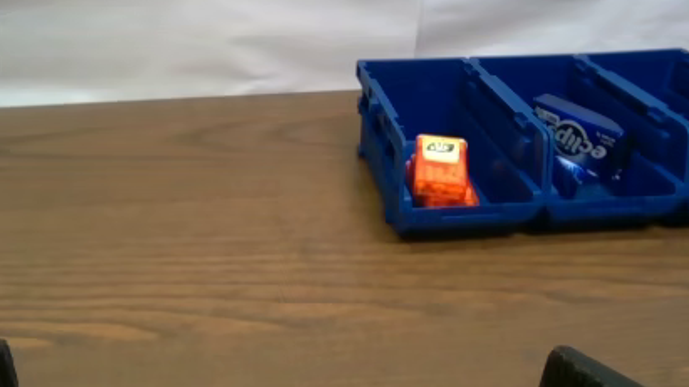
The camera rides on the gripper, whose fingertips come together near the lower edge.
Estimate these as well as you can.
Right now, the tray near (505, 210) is 12.4 inches from the gripper tips.
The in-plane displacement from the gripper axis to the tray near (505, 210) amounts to 5.7 inches right and 4.3 inches down.
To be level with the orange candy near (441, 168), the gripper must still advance 11.3 inches.
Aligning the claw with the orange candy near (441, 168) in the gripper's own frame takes 4.2 inches right and 3.7 inches down.
